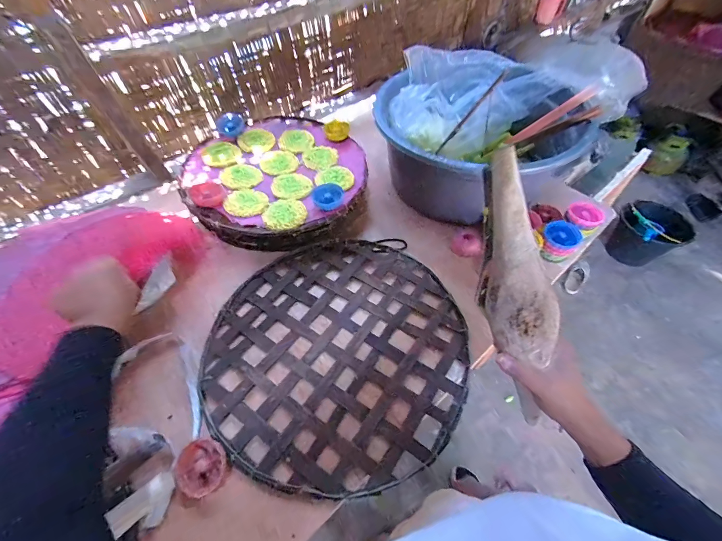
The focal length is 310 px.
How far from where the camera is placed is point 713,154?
5.730ft

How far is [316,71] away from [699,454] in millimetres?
1934

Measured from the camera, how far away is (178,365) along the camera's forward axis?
47.7cm

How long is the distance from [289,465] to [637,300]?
6.080 ft

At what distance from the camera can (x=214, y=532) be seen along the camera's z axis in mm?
361

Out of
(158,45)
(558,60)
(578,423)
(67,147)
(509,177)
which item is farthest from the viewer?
(558,60)

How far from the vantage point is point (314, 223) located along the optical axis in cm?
57.2

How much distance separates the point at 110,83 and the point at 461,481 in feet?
5.204

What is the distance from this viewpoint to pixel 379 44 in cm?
105.4

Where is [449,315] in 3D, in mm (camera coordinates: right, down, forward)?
(147, 75, 521)

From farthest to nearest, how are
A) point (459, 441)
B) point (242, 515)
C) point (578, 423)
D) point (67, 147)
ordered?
point (459, 441) → point (67, 147) → point (242, 515) → point (578, 423)

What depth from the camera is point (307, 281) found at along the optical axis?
1.838ft

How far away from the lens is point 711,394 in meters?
1.265

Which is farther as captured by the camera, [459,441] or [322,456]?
[459,441]

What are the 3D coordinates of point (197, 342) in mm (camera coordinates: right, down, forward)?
(-255, 112, 489)

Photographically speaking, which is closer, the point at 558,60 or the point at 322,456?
the point at 322,456

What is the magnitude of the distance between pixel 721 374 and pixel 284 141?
6.368 feet

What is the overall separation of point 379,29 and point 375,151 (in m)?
0.513

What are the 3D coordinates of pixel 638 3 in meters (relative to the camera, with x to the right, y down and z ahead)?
(1.624, -1.559, 1.823)

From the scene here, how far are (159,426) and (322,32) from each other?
3.387 feet

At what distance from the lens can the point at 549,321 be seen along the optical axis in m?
0.298

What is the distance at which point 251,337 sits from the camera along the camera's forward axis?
498 mm

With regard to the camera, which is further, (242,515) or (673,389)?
(673,389)
